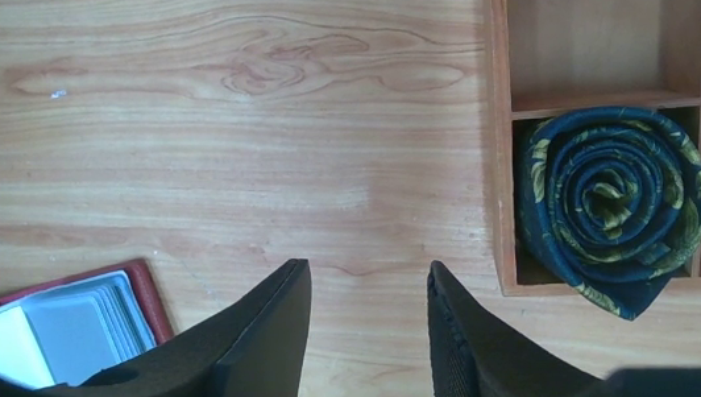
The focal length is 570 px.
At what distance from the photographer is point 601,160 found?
25.1 cm

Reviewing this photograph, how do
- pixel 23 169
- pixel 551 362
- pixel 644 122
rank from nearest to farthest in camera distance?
pixel 551 362
pixel 644 122
pixel 23 169

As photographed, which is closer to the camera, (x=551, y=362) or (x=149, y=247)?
(x=551, y=362)

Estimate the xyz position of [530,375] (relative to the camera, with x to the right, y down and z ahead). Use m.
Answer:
(0.024, 0.023, 0.073)

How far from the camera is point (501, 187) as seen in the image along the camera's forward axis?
258 mm

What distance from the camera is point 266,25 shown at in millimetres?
303

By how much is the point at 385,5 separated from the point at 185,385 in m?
0.26

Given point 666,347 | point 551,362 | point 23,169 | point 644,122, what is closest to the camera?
point 551,362

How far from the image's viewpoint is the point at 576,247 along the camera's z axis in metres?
0.26

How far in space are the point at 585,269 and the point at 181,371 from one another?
0.22m

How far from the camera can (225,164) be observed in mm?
328

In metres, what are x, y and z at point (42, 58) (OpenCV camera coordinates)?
(-0.173, -0.079, 0.328)

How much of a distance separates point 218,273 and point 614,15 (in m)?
0.26

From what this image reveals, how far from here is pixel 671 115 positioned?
0.819 feet

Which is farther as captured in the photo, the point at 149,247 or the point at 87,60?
the point at 149,247

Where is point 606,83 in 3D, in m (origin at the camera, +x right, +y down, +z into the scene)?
(0.130, -0.058, 0.278)

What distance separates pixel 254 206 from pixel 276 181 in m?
0.02

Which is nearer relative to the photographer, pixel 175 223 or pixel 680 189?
pixel 680 189

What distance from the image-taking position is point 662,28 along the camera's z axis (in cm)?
26.6

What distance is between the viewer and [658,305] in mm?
308

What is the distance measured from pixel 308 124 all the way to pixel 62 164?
152 millimetres

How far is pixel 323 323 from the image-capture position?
0.34m

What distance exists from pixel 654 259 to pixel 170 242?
0.27 m
